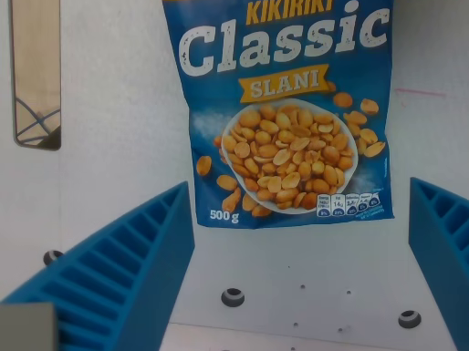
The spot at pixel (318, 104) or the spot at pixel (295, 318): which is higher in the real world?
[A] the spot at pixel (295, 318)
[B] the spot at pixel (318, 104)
[B] the spot at pixel (318, 104)
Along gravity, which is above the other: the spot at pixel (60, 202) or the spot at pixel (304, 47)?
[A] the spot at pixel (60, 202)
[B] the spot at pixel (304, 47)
[B] the spot at pixel (304, 47)
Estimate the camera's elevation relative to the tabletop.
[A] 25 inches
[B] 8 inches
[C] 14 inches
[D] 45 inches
[C] 14 inches
